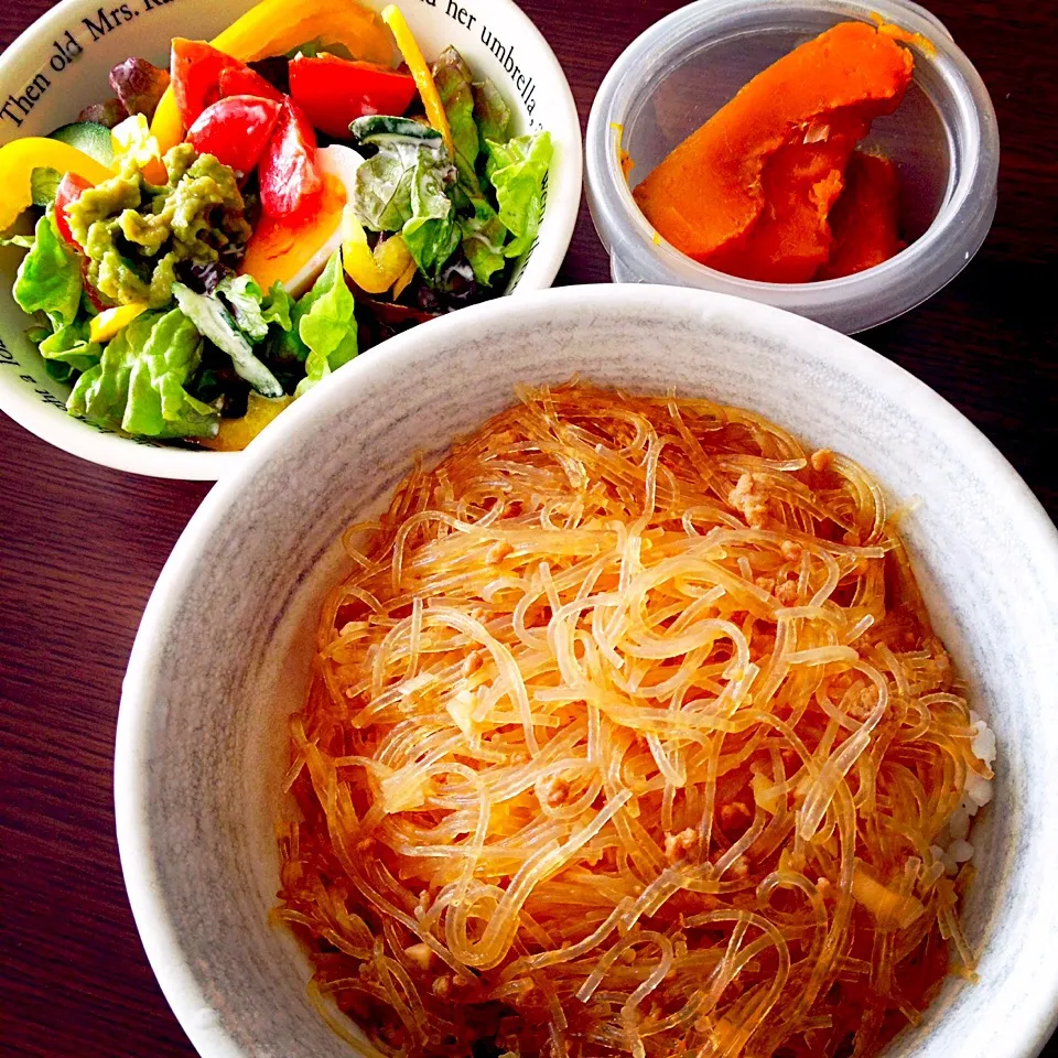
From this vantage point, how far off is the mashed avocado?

399 mm

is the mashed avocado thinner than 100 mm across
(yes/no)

yes

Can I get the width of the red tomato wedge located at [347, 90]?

20 mm

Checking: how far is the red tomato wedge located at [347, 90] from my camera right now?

421 mm

